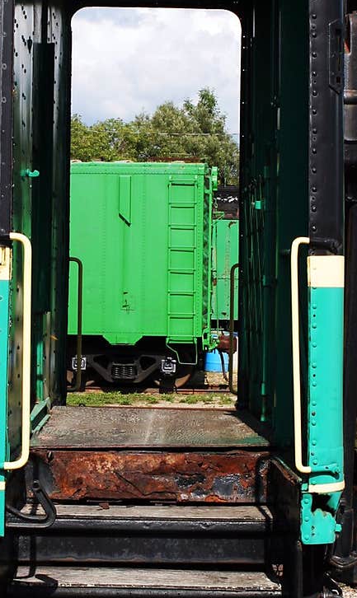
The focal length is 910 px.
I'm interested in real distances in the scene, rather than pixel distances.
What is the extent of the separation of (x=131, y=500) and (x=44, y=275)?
187 cm

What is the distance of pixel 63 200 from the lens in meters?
5.57

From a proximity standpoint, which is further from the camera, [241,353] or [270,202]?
[241,353]

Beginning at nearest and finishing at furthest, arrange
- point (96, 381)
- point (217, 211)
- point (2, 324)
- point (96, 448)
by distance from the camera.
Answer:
point (2, 324)
point (96, 448)
point (96, 381)
point (217, 211)

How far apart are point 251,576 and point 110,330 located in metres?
11.8

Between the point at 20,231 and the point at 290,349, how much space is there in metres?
1.32

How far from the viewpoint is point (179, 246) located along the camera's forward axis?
15.0 m

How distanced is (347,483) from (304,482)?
47 cm

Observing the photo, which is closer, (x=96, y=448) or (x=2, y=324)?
(x=2, y=324)

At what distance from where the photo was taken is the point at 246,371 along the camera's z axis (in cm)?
532

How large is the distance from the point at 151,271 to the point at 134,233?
68cm

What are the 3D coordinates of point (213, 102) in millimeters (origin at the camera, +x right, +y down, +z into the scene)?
(2131, -11855, 54501)

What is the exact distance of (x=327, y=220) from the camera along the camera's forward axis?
3.22 m

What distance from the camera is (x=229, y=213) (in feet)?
62.6

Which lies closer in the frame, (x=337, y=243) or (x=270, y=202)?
(x=337, y=243)

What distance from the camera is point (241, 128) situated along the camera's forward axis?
5.31 metres

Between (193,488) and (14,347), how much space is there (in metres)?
0.91

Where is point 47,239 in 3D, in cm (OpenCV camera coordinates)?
(-75, -34, 518)

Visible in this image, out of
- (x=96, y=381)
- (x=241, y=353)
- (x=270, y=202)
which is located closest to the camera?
(x=270, y=202)

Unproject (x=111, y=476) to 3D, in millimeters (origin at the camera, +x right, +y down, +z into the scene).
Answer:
(-268, 707, 3652)

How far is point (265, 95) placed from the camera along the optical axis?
4.86 meters

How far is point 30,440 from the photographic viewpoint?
12.8 feet

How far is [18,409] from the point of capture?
3.68 m
